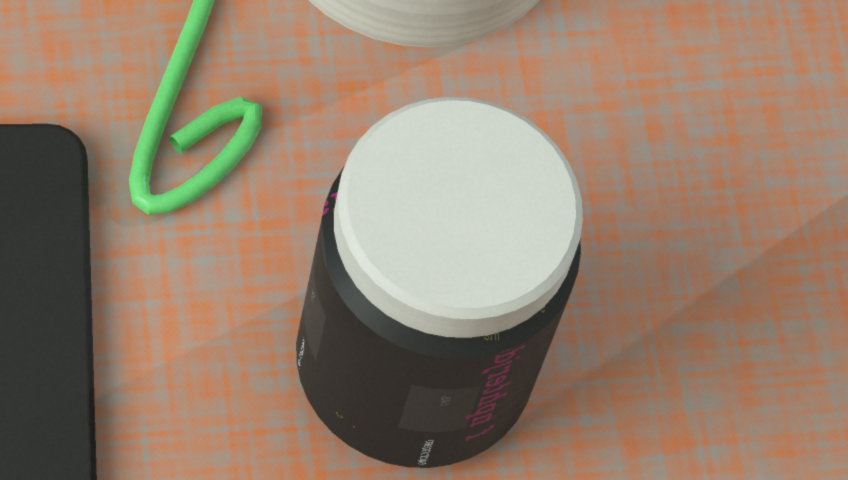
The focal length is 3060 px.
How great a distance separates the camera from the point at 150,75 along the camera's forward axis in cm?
85.2

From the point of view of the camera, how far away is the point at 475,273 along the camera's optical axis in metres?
0.727

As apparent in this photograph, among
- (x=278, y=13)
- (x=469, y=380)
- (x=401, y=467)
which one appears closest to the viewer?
(x=469, y=380)

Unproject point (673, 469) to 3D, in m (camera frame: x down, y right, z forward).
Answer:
(0.062, 0.067, 0.820)

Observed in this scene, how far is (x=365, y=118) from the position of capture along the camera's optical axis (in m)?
0.854

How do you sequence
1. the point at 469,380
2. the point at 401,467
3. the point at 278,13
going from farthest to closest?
the point at 278,13, the point at 401,467, the point at 469,380

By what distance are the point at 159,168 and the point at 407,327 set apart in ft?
0.427

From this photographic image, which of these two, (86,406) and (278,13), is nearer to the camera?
(86,406)

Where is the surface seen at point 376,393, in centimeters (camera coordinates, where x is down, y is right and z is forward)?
(3.9, -1.2, 76.8)

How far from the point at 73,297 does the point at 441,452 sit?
107mm

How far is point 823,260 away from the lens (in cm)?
85.3

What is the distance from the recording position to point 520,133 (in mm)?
745

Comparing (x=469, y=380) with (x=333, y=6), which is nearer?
(x=469, y=380)

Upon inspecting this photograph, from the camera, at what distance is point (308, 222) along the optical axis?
838mm

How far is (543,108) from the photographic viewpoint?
0.862 metres

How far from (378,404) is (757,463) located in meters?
0.115

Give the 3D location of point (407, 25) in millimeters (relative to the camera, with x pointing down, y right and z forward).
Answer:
(-60, -5, 855)

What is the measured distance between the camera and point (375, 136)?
0.740 meters

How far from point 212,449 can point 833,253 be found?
18.4cm

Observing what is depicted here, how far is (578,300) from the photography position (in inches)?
33.00

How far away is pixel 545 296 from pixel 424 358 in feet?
0.110

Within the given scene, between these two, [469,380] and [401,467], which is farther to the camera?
[401,467]

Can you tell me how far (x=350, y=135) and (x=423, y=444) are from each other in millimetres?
104
